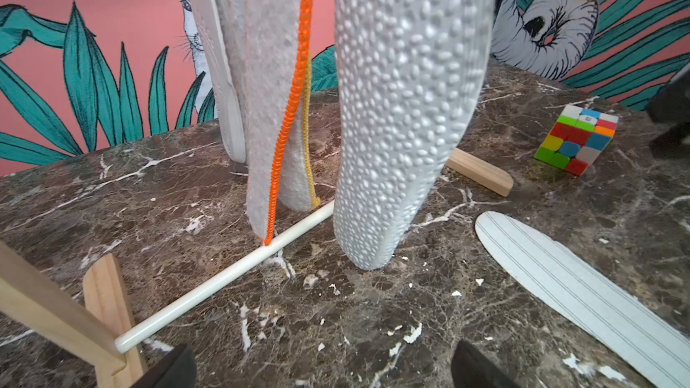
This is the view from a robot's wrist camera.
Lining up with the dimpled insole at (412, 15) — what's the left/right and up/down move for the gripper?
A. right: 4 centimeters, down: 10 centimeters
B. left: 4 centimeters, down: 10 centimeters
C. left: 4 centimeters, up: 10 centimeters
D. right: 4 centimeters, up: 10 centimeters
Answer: D
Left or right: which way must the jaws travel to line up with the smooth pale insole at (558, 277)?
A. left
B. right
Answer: B
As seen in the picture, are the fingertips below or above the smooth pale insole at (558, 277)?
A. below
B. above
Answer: A
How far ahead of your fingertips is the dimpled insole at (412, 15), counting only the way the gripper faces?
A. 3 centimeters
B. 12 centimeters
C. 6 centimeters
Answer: C
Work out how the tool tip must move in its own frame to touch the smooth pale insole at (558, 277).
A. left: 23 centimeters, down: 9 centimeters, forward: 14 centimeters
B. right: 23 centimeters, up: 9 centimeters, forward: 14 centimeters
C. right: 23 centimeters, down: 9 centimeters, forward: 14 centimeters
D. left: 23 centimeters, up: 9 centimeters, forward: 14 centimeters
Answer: C
